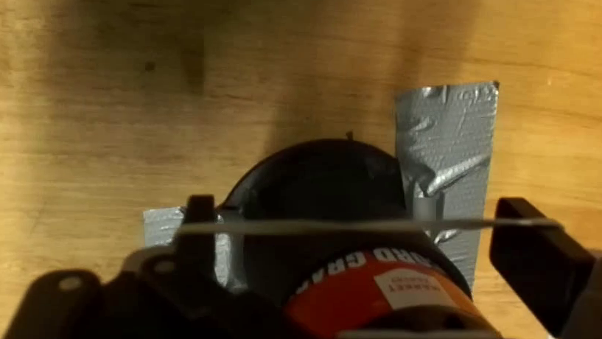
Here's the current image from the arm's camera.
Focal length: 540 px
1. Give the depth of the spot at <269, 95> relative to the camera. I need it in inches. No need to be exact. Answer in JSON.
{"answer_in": 9}
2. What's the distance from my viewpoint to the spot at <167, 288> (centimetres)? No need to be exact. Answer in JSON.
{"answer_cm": 11}
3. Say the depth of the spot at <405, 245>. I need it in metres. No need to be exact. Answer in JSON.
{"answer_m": 0.20}
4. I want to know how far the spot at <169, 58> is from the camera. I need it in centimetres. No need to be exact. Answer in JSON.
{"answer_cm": 21}
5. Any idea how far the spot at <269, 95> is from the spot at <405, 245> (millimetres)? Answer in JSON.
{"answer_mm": 83}
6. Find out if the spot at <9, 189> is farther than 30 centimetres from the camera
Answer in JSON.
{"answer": false}
